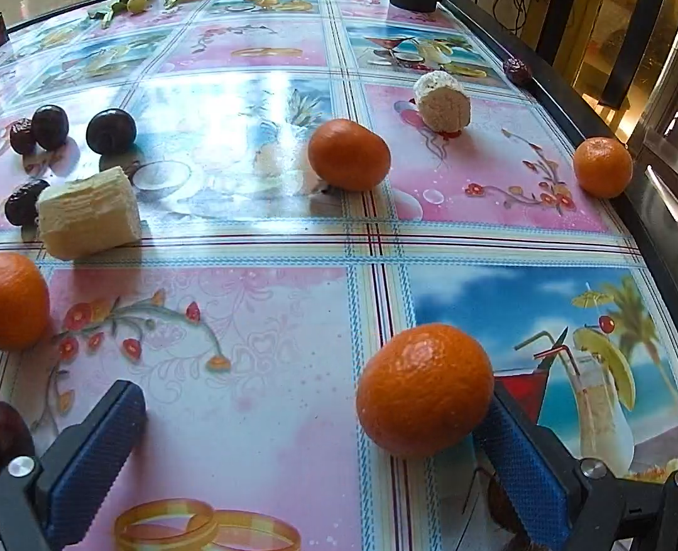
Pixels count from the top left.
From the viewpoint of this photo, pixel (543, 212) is 17.1 cm away.
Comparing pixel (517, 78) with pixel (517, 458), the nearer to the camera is pixel (517, 458).
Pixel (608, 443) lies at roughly 10.4 cm from the camera.
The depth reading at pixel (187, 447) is 9.8 cm.
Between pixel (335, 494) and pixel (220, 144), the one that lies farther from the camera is pixel (220, 144).
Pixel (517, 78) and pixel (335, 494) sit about 30.8 cm from each other.
